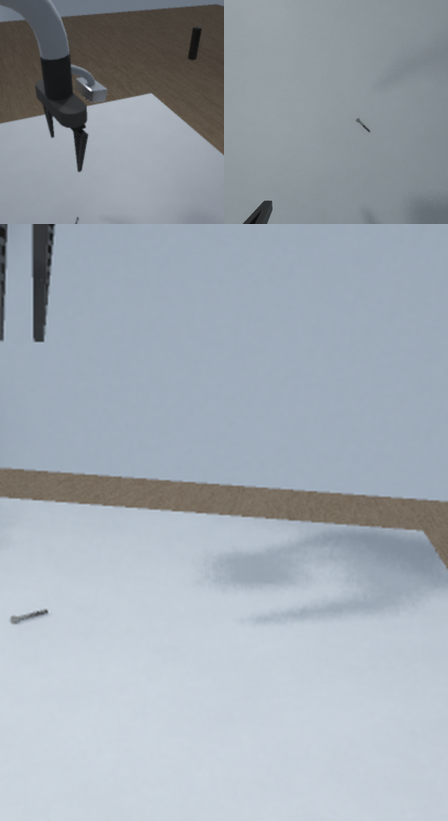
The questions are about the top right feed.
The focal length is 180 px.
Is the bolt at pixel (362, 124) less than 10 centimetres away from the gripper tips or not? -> Nope.
